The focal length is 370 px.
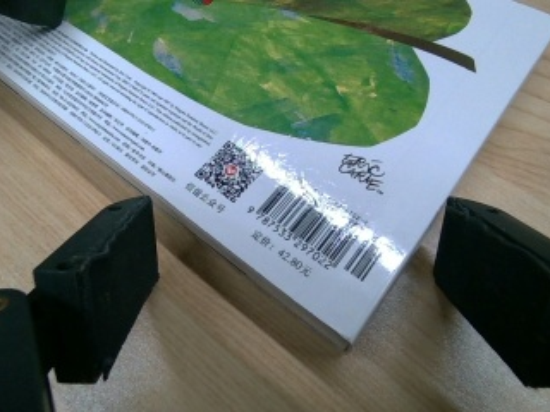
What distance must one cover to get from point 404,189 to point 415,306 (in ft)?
0.11

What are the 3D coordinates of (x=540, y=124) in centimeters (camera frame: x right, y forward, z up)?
(8.8, 12.6, 2.7)

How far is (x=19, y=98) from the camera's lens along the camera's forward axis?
13.4cm

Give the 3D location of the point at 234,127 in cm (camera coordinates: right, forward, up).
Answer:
(-1.2, 11.1, 2.3)

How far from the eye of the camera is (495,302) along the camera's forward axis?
72 millimetres

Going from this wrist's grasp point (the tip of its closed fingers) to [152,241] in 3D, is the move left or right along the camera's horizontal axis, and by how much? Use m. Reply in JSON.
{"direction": "left", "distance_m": 0.034}

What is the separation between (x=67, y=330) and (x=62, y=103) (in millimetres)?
87

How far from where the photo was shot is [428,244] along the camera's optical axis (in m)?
0.11

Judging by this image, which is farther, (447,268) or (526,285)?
(447,268)

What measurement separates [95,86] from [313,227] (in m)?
0.09

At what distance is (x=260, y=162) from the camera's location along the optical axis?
10.5cm

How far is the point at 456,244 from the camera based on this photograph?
83 mm

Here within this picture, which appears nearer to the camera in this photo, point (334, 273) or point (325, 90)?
point (334, 273)

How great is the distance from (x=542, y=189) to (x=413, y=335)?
2.46 inches

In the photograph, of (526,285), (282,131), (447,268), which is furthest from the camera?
(282,131)

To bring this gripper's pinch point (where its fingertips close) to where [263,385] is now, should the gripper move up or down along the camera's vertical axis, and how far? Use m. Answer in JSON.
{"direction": "down", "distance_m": 0.038}

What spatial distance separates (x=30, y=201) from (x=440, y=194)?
119 mm

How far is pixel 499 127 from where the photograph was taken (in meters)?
0.12

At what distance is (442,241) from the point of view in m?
0.09

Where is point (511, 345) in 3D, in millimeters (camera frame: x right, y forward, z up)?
(43, 69, -26)

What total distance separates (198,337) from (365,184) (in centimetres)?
5.8

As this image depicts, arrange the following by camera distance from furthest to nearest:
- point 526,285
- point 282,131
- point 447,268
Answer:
point 282,131, point 447,268, point 526,285

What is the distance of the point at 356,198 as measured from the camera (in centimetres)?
9.2

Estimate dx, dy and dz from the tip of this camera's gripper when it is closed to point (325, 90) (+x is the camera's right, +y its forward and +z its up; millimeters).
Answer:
(10, 3, 42)

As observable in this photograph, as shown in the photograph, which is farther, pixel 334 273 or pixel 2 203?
pixel 2 203

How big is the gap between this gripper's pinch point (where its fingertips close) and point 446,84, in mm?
64

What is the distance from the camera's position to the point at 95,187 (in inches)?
4.59
